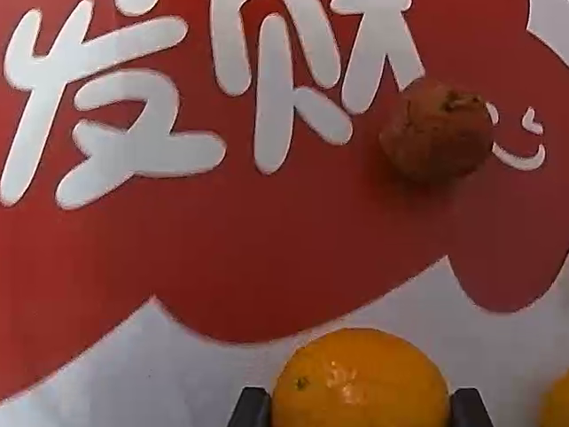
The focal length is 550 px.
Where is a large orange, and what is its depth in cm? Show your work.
Position in the image: (356, 400)
Edges: (272, 421), (447, 421)
Span in the image = 447 - 272 = 175 px
True span ≈ 3.6 cm
Depth = focal length × true span / span in the image = 550 × 3.6 / 175 = 11.3 cm
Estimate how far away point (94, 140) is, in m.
0.139
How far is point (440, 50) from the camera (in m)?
0.175
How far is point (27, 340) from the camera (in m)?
0.123
